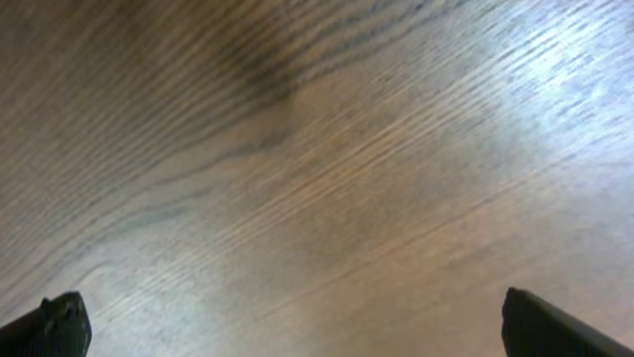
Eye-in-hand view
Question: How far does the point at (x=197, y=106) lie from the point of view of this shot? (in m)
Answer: 0.132m, roughly.

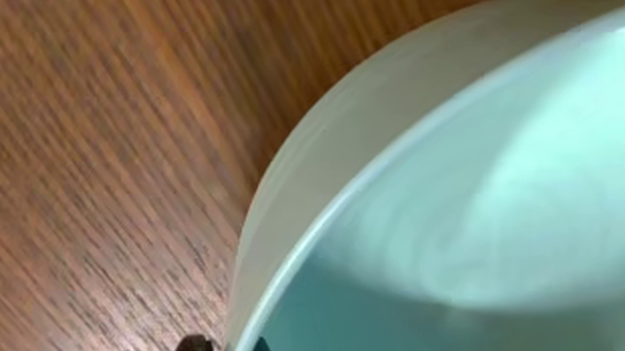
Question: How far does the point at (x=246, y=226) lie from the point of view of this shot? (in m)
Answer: 0.118m, roughly.

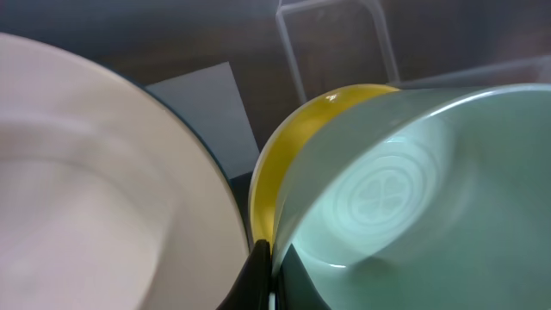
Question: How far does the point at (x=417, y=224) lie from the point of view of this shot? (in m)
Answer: 0.137m, roughly.

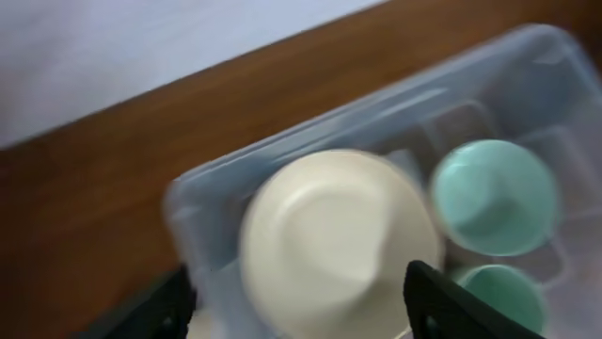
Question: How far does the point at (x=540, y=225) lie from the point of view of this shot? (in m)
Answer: 0.311m, roughly.

